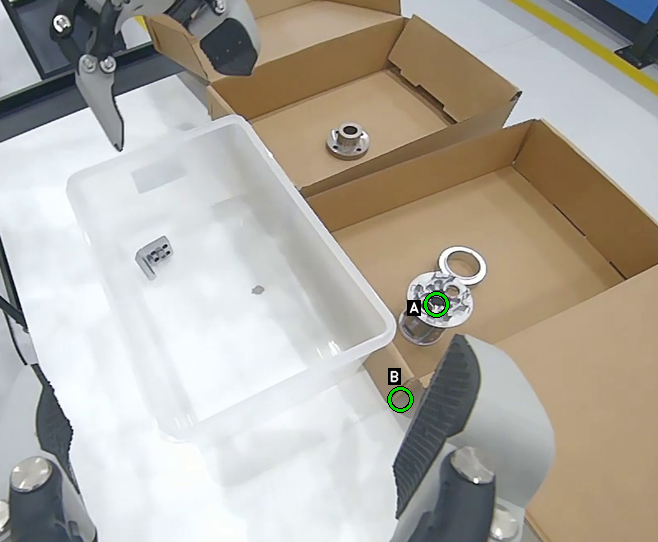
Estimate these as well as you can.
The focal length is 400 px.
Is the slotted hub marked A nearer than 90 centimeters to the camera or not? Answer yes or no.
yes

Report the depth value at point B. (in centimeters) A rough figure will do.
36 centimeters

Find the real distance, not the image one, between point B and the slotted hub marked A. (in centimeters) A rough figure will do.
9 centimeters

